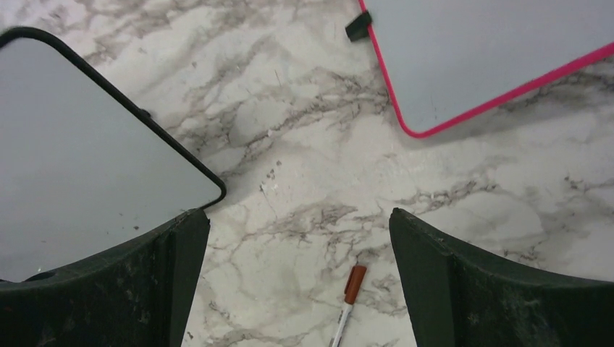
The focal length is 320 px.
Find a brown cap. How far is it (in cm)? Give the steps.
Position in the image: (359, 270)
Edges: (346, 303), (360, 265)
Size in the image = sqrt((360 - 346)**2 + (303 - 265)**2) = 40 px
True size ~ 4.2 cm
Depth = focal length * true size / size in the image = 320 * 4.2 / 40 = 33.6 cm
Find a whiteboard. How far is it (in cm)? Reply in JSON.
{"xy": [101, 177], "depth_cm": 28.3}
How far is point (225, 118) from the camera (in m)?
0.375
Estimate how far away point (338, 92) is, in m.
0.350
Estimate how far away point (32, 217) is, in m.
0.296
